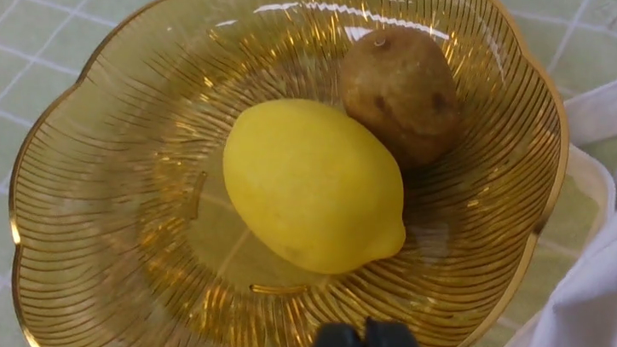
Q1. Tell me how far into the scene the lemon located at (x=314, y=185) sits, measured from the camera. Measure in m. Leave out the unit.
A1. 0.314

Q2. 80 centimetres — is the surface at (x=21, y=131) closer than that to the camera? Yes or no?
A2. yes

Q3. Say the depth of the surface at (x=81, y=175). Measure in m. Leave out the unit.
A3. 0.378

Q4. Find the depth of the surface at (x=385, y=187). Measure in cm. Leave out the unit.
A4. 32.4

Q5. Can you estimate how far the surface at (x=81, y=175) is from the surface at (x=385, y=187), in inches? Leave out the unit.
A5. 6.0

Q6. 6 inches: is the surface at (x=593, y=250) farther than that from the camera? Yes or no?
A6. yes

